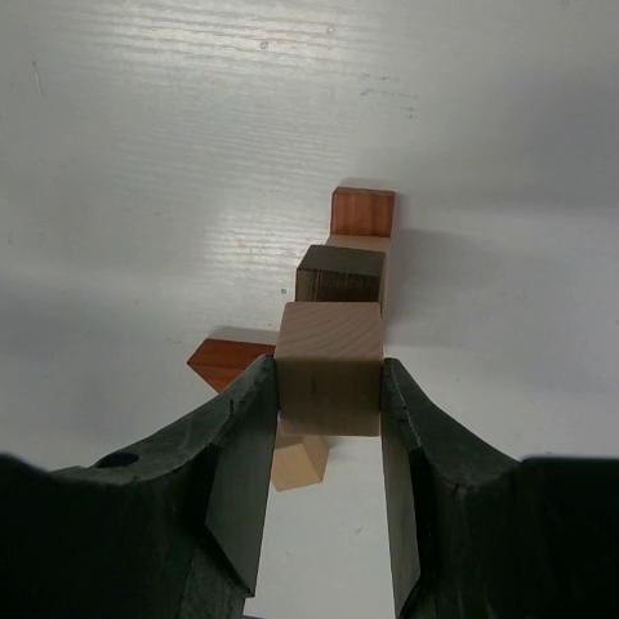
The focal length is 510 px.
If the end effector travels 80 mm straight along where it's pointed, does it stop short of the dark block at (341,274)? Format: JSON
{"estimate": false}
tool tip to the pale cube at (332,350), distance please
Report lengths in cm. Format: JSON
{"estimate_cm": 1.2}
